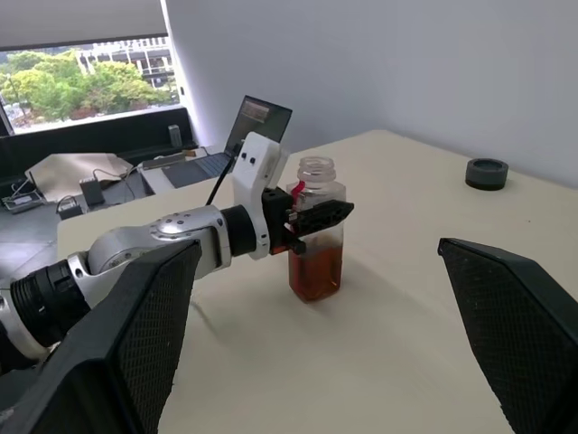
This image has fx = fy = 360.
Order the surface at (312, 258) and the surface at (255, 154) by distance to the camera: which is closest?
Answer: surface at (255, 154)
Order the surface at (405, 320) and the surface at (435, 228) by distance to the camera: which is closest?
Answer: surface at (405, 320)
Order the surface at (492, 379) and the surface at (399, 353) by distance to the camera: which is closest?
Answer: surface at (492, 379)
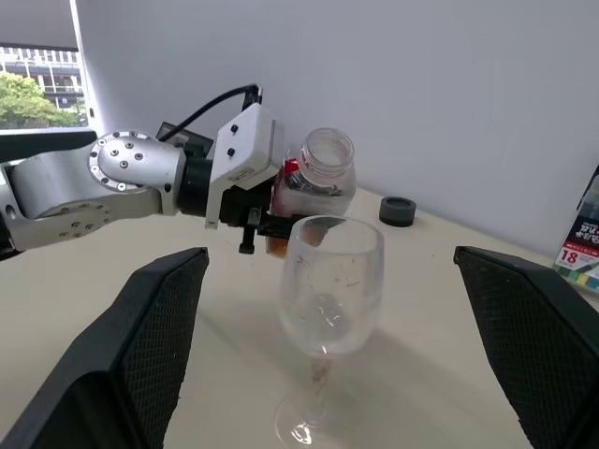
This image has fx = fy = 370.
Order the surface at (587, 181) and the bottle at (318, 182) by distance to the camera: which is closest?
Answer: bottle at (318, 182)
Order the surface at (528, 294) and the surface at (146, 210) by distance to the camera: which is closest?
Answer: surface at (528, 294)
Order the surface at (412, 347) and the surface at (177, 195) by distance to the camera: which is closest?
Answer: surface at (177, 195)
